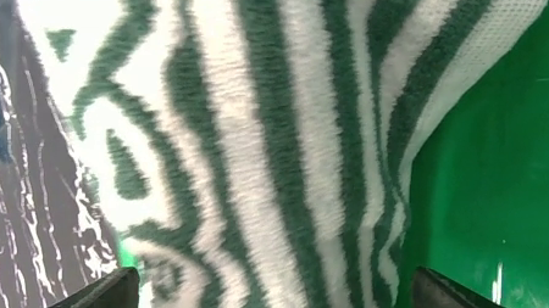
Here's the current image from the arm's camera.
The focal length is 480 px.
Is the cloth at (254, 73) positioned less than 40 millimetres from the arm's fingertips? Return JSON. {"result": false}
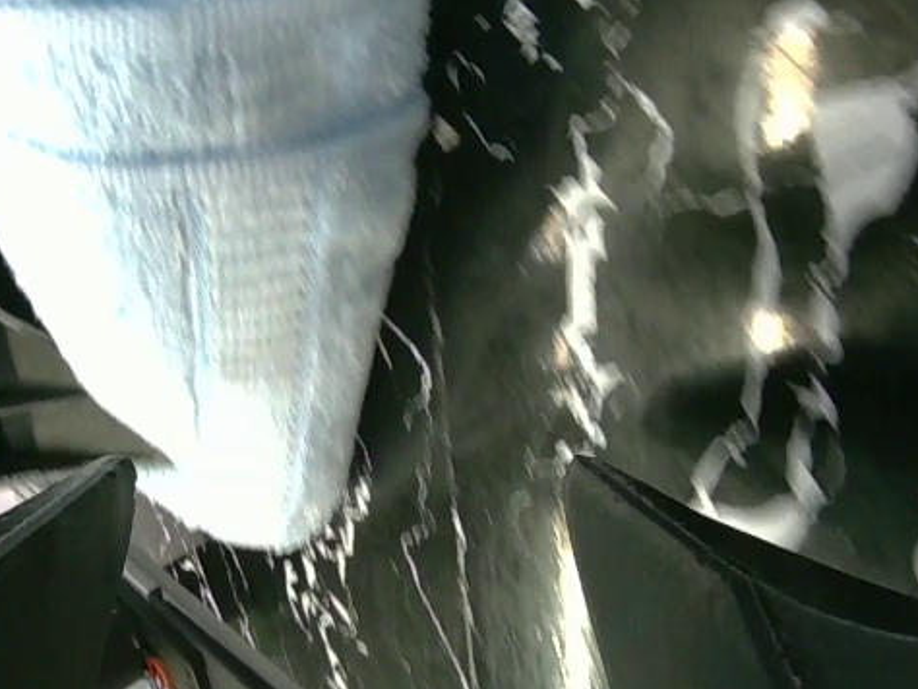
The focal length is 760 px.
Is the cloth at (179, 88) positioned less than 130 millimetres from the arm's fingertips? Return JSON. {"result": true}
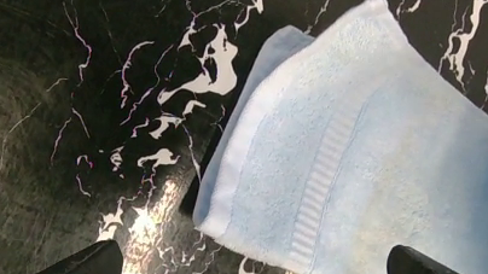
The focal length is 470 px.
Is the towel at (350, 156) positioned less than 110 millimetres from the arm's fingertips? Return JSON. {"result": false}
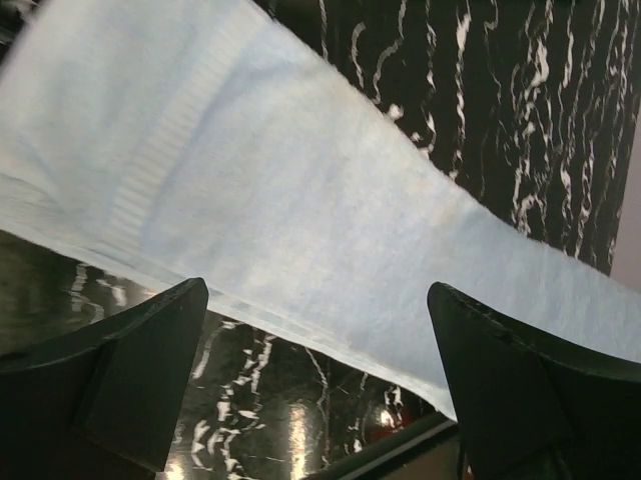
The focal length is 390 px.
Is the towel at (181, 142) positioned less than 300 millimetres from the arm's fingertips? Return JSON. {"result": true}
